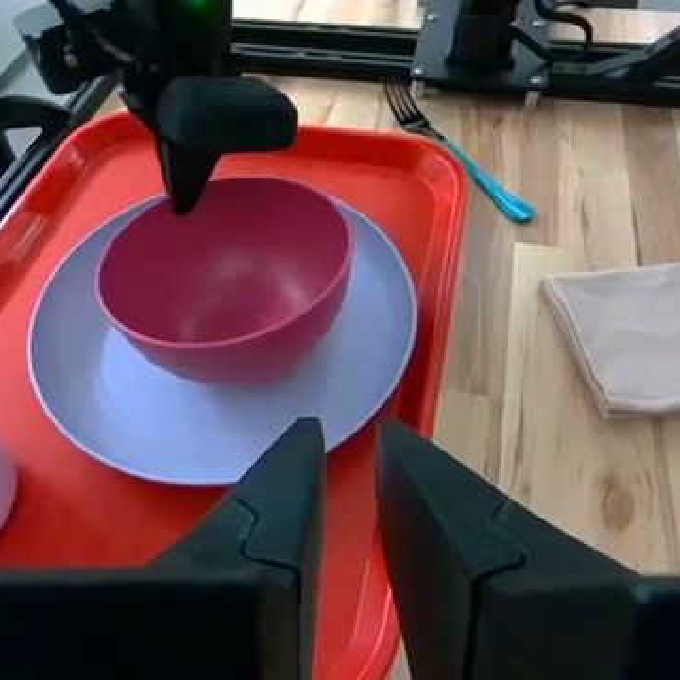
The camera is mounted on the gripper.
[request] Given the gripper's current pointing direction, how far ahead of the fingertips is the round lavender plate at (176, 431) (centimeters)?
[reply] 24.2 cm forward.
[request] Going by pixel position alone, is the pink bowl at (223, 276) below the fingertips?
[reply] No.
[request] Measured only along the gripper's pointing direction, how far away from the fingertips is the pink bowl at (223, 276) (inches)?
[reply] Close to 12.4 in.
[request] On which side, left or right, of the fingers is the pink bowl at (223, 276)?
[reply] Left, judging by the image.
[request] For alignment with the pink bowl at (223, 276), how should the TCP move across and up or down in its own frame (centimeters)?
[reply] To line the gripper up with the pink bowl at (223, 276) in its own frame, it should move 6.4 cm to the left and 4.3 cm down.
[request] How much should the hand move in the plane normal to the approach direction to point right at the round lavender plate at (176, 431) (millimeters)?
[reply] Shift 88 mm to the left and 123 mm down.
